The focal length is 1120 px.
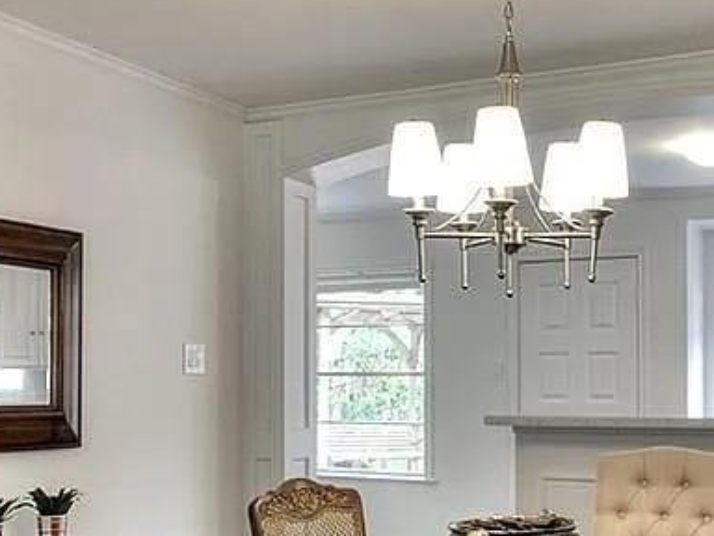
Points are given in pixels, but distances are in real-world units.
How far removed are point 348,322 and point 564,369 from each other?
5.19 feet

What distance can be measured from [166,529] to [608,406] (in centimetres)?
343

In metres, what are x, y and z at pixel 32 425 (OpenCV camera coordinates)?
(-1.05, 0.53, 3.81)

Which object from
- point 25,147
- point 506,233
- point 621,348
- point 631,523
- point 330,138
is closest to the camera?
point 506,233

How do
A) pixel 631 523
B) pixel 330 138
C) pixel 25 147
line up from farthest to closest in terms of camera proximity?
pixel 330 138, pixel 25 147, pixel 631 523

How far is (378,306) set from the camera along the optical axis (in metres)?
7.65

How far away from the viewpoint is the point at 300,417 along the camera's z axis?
4790mm

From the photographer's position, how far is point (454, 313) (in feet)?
24.1

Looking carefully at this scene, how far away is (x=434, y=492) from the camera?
721cm

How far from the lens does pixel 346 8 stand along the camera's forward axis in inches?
143

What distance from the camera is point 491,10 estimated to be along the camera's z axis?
359 cm

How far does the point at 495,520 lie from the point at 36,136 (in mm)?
2275

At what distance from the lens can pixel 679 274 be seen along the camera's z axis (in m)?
6.84

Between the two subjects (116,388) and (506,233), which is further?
(116,388)

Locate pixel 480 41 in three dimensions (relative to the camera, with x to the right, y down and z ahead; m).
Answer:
(0.43, -0.77, 3.91)

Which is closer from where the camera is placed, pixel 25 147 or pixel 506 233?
pixel 506 233

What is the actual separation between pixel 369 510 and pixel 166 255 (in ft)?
11.3

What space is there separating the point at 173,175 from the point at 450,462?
3365 mm

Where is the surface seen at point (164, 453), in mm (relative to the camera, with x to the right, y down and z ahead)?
(-728, 718, 4371)

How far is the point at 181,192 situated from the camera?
4568 mm

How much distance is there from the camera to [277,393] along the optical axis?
4727 mm

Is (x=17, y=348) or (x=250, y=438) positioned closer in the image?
(x=17, y=348)

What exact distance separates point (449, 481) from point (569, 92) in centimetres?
364
